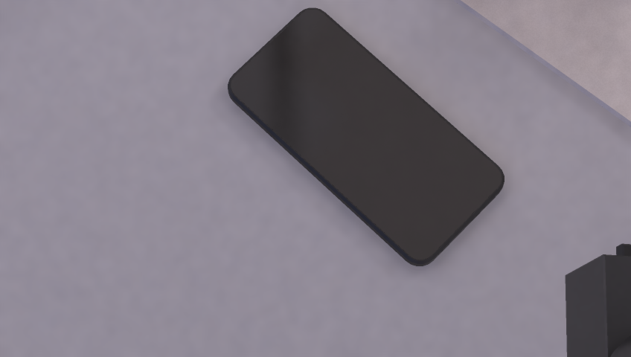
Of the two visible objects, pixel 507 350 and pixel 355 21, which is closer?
pixel 507 350

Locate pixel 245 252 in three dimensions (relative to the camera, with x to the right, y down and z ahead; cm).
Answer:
(-3.8, 4.1, 79.0)

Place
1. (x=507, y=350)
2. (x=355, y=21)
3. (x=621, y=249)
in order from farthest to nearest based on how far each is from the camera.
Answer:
(x=355, y=21)
(x=507, y=350)
(x=621, y=249)

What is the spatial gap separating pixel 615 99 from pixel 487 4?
0.302ft

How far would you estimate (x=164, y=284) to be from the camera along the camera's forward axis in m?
0.784

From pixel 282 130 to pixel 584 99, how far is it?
174mm

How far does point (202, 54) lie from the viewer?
0.827m

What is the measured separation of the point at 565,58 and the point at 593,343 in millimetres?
411

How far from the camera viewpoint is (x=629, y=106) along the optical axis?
813 mm

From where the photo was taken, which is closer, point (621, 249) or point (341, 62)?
point (621, 249)

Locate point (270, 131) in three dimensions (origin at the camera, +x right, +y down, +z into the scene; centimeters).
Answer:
(-2.5, -2.6, 80.5)

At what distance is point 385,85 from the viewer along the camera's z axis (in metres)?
0.813

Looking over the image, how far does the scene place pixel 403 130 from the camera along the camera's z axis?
80.5 cm

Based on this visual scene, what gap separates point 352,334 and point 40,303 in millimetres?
170

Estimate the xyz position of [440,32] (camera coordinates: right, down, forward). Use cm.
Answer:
(7.2, -8.5, 83.3)

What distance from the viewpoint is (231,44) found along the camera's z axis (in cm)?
82.9

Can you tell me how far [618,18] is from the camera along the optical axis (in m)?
0.830

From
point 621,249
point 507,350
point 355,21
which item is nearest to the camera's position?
point 621,249

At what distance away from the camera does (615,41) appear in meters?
0.825

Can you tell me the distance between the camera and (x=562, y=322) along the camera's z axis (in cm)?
77.9

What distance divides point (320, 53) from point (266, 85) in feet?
0.120

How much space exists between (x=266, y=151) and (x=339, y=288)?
0.089m

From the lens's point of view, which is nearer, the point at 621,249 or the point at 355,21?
the point at 621,249
